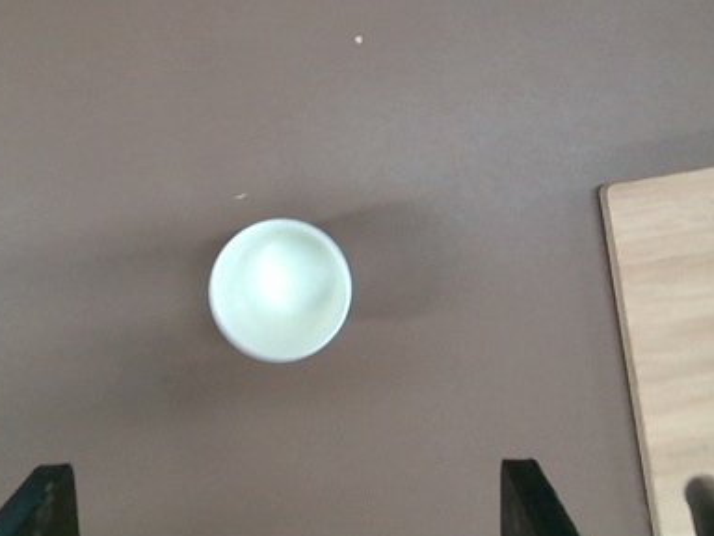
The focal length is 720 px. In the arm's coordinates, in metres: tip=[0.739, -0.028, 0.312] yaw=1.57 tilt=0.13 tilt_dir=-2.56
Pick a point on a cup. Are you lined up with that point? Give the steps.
Cup: pixel (279, 291)
Where the gripper would land: (343, 317)
Error right in the picture ≈ -0.037 m
Error up in the picture ≈ 0.013 m
Picture right, in the arm's axes = (cos(yaw), sin(yaw)) = (cos(1.57), sin(1.57)) = (0.001, 1.000)
Picture up, in the arm's axes = (-sin(yaw), cos(yaw)) = (-1.000, 0.001)
Move = error right * picture right + error up * picture up = -0.037 * (0.001, 1.000) + 0.013 * (-1.000, 0.001) = (-0.013, -0.037) m
Goal = tip + move = (0.739, -0.028) + (-0.013, -0.037) = (0.726, -0.065) m
Length of the move = sqrt((-0.013)^2 + (-0.037)^2) = 0.039 m
Lined up (within 0.02 m)? 0.039 >= 0.02, so no
